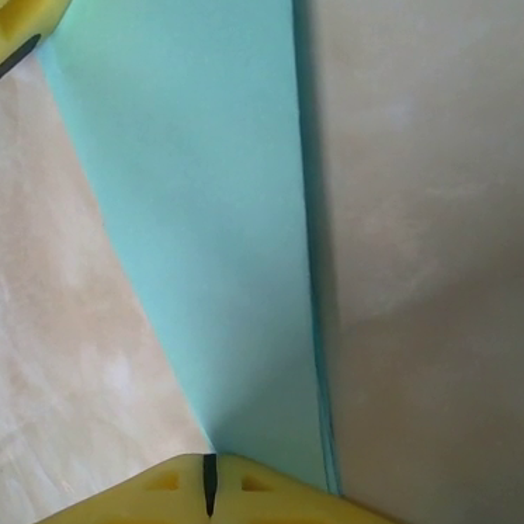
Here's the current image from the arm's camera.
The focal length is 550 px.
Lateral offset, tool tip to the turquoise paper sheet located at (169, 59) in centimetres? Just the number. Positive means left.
0.6
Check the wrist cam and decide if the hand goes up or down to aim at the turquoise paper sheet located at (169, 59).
up
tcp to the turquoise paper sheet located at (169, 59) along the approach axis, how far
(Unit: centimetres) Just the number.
1.2
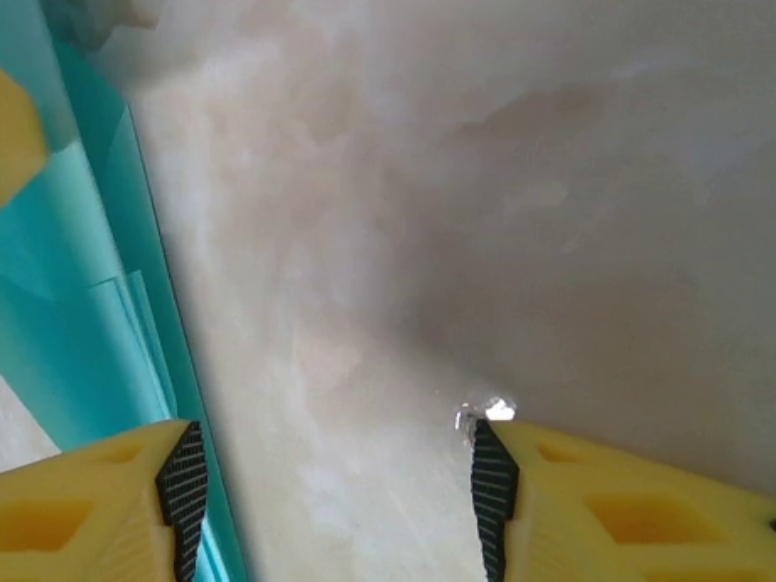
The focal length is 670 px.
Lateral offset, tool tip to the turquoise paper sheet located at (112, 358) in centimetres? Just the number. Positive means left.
5.1
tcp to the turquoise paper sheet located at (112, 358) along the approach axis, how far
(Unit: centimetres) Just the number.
5.0
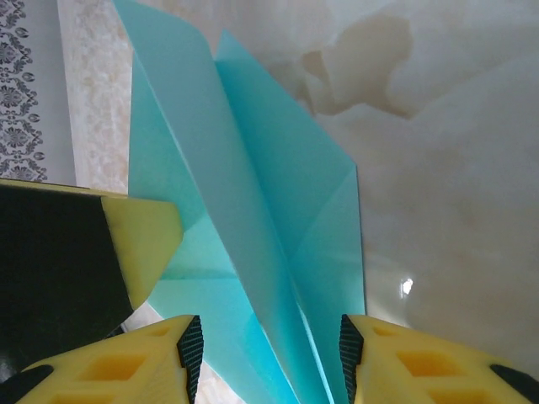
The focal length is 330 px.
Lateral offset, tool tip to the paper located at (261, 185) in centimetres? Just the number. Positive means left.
0.4
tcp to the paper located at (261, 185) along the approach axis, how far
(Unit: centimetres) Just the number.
6.2
